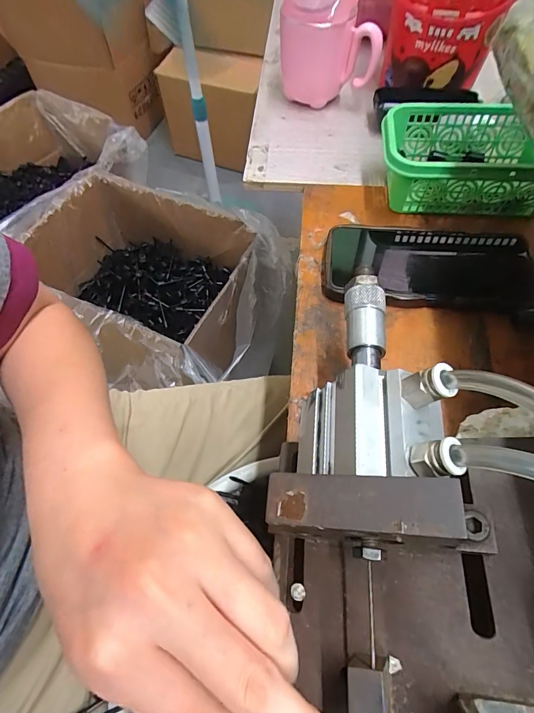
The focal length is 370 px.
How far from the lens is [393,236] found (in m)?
0.369

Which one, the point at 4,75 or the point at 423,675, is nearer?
the point at 423,675

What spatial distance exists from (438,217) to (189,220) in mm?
582

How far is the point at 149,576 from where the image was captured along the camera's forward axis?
0.382ft

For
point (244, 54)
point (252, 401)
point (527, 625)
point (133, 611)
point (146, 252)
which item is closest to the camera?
point (133, 611)

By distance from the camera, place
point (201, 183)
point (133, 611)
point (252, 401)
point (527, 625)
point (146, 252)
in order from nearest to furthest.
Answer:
point (133, 611) → point (527, 625) → point (252, 401) → point (146, 252) → point (201, 183)

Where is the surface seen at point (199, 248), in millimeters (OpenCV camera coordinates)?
(-157, -247, 863)

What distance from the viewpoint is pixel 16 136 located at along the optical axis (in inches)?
43.31

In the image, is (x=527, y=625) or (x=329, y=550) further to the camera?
(x=329, y=550)

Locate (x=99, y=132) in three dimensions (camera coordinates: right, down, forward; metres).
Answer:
(-0.445, -0.591, 0.997)

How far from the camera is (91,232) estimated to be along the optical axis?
2.841 ft

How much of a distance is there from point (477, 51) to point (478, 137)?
107 millimetres

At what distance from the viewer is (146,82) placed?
1510mm

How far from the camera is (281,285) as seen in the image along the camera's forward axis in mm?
649

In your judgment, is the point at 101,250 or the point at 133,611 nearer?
the point at 133,611

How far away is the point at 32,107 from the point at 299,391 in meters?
1.268

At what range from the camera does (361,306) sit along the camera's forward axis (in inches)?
8.41

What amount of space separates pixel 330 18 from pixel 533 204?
26.2 cm

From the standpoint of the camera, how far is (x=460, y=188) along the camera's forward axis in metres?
0.323

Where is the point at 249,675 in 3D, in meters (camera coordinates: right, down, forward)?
(-0.006, 0.103, 0.116)

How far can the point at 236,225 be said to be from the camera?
2.454 feet

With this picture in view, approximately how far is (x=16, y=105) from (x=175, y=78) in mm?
564

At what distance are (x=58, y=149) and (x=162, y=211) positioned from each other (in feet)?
1.978
